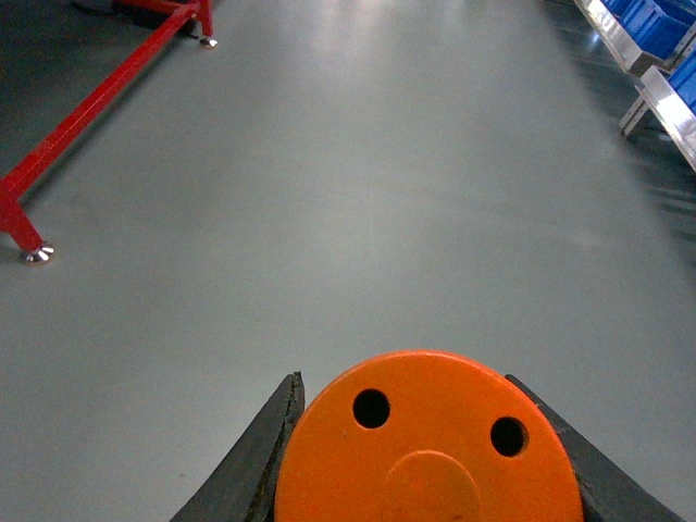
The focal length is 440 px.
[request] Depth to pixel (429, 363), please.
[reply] Close to 2.7 in.
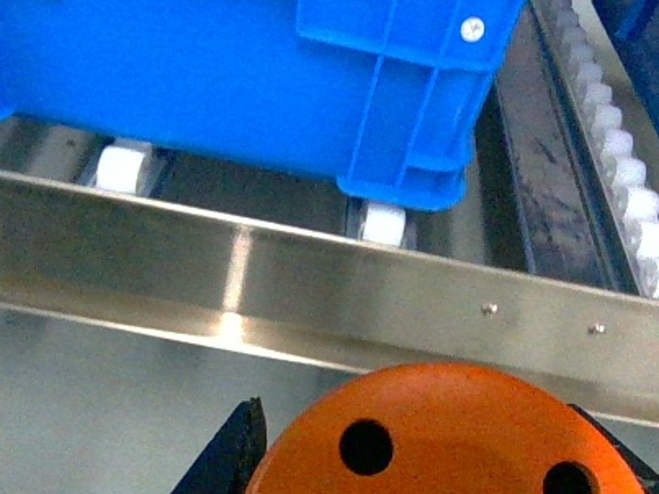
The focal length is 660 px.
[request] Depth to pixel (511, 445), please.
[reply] Close to 2.7 in.
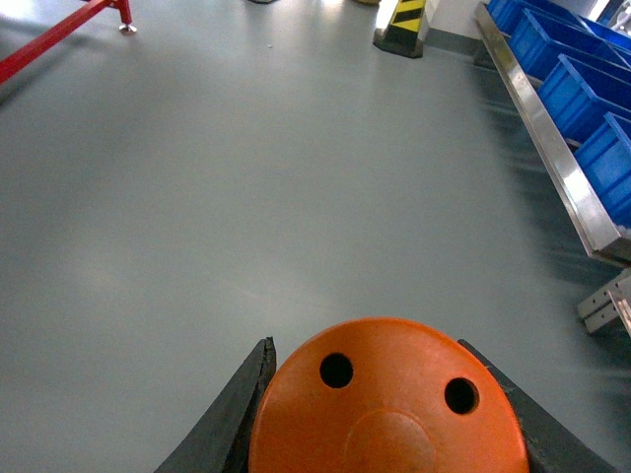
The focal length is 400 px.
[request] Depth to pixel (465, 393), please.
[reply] Close to 2.7 in.
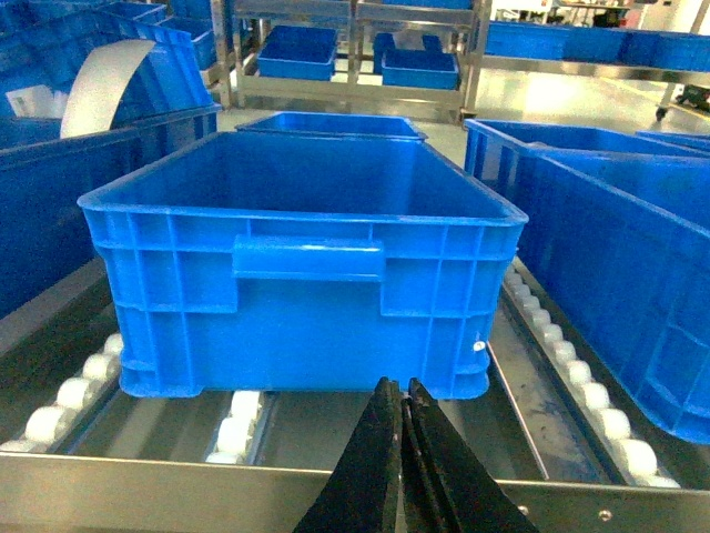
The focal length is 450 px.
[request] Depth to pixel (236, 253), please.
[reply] Close to 11.7 in.
